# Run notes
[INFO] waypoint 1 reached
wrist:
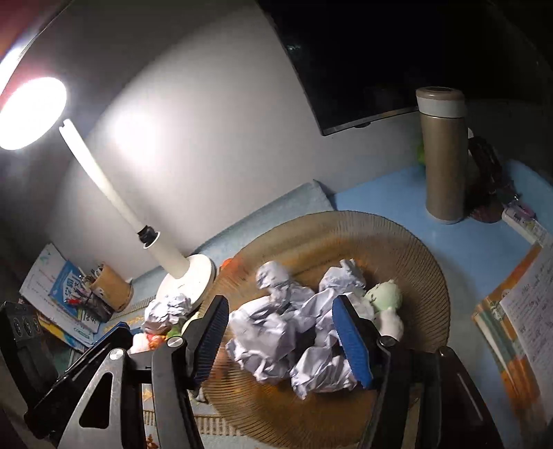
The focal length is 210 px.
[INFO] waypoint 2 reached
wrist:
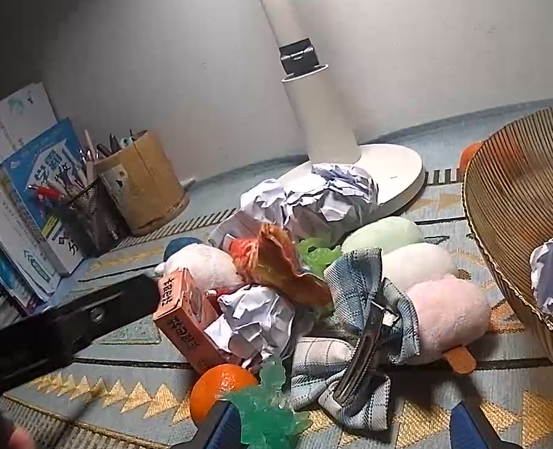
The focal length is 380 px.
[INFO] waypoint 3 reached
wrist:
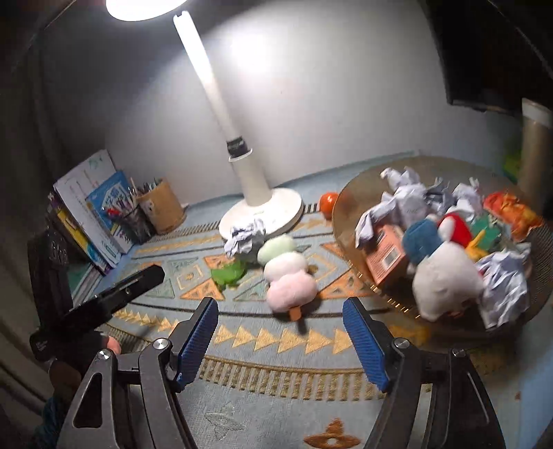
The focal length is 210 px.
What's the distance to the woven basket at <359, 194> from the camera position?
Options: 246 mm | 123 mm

246 mm

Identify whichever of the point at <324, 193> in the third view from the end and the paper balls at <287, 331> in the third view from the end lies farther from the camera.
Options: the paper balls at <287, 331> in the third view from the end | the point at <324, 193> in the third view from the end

the point at <324, 193> in the third view from the end

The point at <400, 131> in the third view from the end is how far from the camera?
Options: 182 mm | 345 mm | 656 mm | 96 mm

345 mm

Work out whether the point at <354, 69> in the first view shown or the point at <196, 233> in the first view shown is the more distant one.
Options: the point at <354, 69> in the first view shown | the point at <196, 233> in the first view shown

the point at <196, 233> in the first view shown

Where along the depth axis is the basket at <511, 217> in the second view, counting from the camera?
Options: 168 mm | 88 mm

168 mm

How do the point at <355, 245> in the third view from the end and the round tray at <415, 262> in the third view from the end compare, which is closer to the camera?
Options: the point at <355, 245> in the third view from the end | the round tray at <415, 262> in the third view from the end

the round tray at <415, 262> in the third view from the end

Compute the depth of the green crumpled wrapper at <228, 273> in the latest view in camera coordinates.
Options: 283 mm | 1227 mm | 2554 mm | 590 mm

283 mm

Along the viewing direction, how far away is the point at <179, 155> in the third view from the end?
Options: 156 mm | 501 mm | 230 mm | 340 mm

340 mm

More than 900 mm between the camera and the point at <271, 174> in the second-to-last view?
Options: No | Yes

No

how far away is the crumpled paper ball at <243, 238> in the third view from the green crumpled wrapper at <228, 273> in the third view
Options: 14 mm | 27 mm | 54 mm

54 mm

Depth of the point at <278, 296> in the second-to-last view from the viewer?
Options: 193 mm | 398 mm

193 mm

